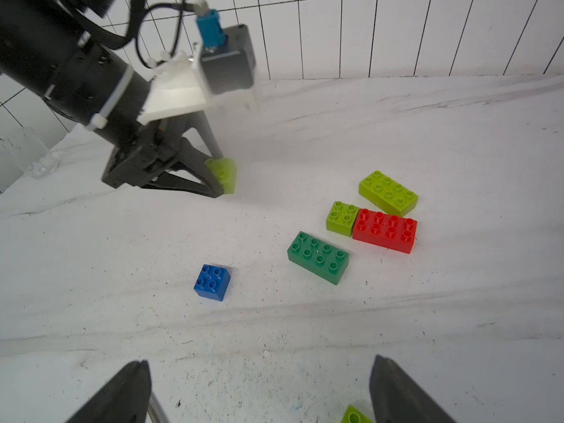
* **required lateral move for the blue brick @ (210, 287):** left
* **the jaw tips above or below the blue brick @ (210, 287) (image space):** below
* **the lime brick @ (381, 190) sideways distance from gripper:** 0.154 m to the right
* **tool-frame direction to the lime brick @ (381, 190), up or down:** down
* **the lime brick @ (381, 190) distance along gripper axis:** 0.266 m
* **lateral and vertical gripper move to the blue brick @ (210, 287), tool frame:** 0.057 m to the left and 0.118 m down
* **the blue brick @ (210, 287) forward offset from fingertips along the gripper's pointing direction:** 0.185 m
